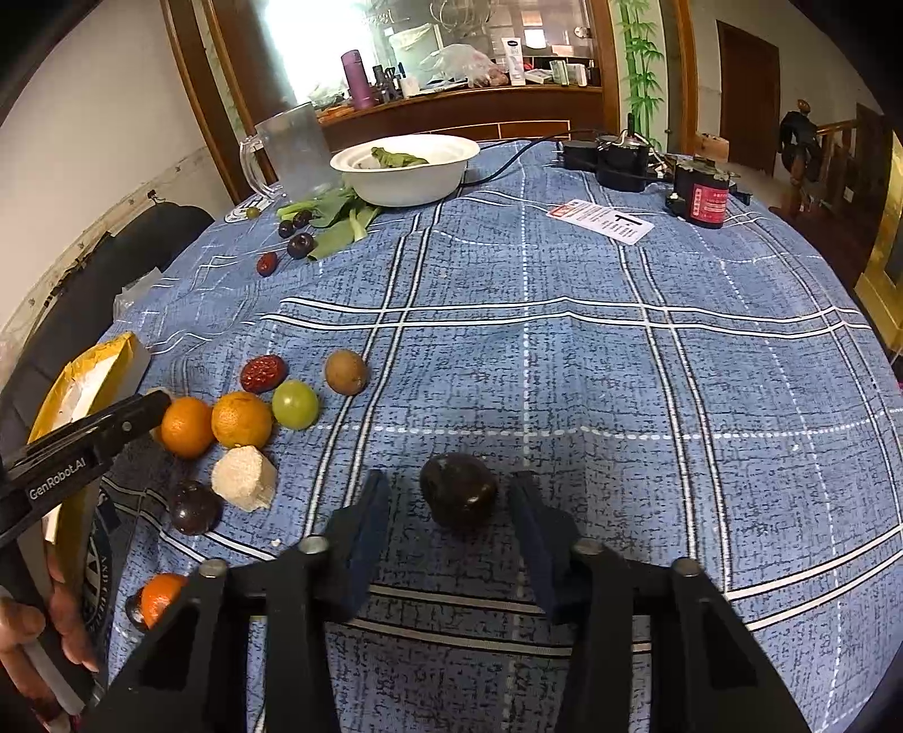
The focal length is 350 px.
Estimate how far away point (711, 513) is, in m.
0.098
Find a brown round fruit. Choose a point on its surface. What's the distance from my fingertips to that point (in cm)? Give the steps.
Where the fingertips would meet: at (448, 484), depth ≈ 12.9 cm
Brown round fruit: at (346, 370), depth ≈ 16.0 cm
Forward = object depth − fingertip depth = 16.0 − 12.9 = 3.1 cm
Right of the fingertips ≈ -4.8 cm
Down from the fingertips ≈ -4.6 cm
Distance = √(forward² + right² + down²) = √(3.1² + (-4.8)² + (-4.6)²) = 7.3 cm
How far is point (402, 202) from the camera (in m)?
0.294
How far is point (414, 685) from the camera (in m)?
0.083
